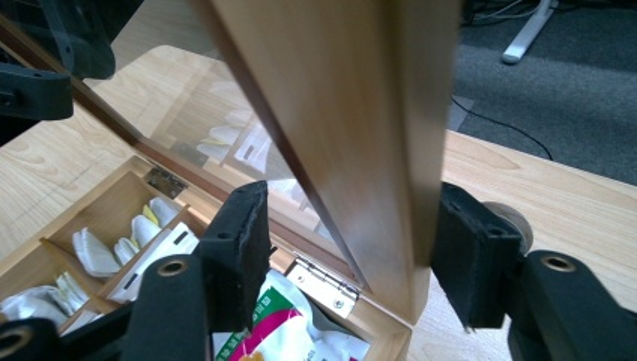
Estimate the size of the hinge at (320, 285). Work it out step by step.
Physical size ≈ 3.6 cm
Endpoints: (292, 268), (353, 305)
Size in the image = sqrt((353 - 292)^2 + (305 - 268)^2) = 71 px
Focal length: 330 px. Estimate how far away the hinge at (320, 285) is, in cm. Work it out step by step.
Depth = focal length * physical size / size in the image = 330 * 3.6 / 71 = 16.7 cm
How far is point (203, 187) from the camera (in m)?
0.215
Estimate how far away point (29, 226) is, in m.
0.325
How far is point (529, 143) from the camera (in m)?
1.099
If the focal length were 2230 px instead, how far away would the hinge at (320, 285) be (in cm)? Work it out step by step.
Depth = focal length * physical size / size in the image = 2230 * 3.6 / 71 = 113.1 cm
